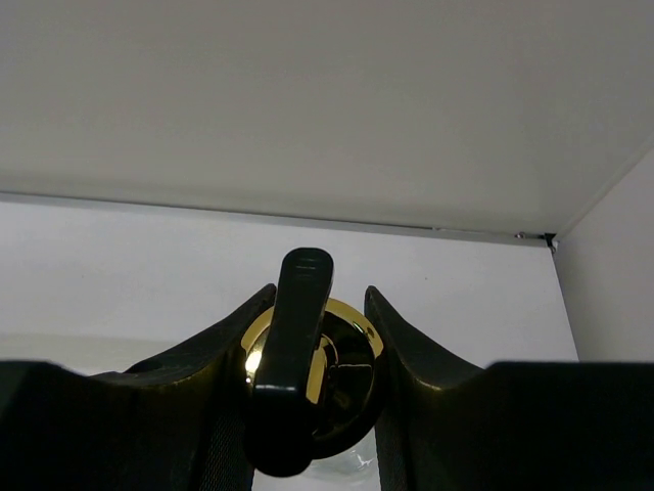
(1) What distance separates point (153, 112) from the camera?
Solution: 43.5 cm.
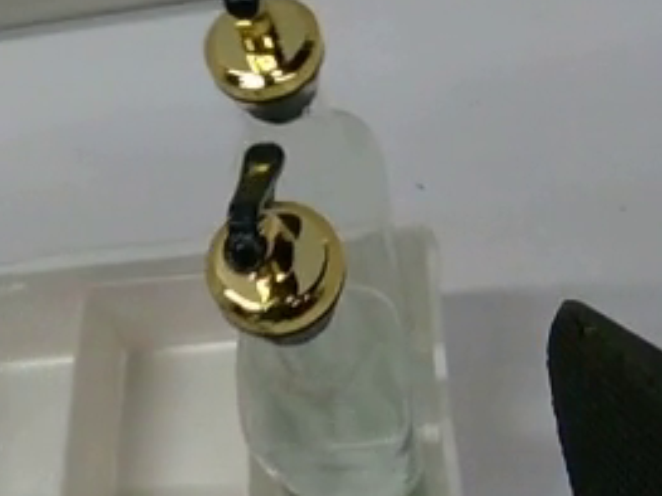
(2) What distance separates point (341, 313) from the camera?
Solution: 28.4 cm.
